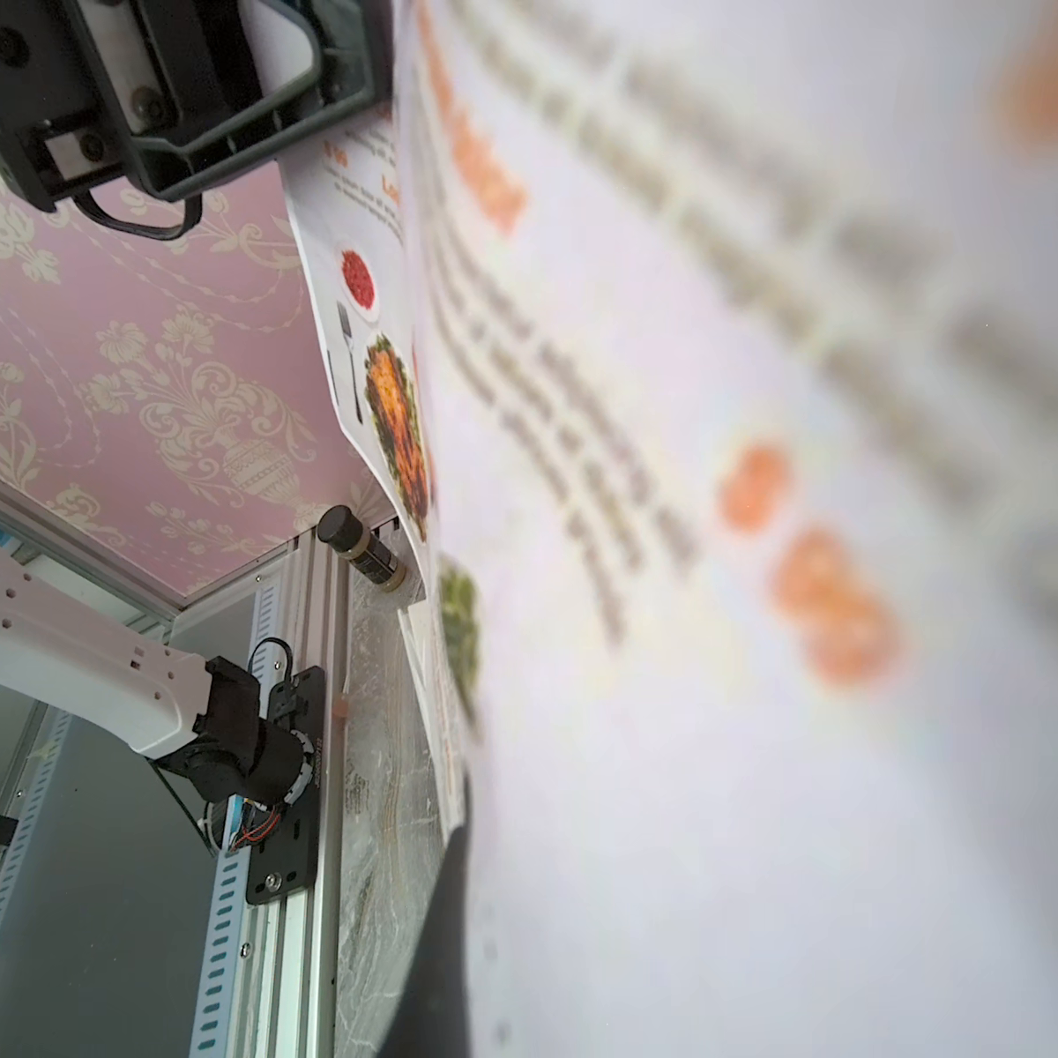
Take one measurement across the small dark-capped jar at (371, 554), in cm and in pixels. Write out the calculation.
Actual span ≈ 11.2 cm
Edge pixels: (322, 514), (403, 580)
Span in pixels = √((403 − 322)² + (580 − 514)²) = 104 px
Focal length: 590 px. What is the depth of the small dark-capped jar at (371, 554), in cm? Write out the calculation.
Depth = focal length × actual span / span in pixels = 590 × 11.2 / 104 = 63.5 cm
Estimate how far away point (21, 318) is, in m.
0.576
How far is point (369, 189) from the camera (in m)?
0.140
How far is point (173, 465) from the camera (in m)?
0.712
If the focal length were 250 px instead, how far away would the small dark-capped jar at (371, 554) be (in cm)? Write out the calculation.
Depth = focal length × actual span / span in pixels = 250 × 11.2 / 104 = 26.9 cm
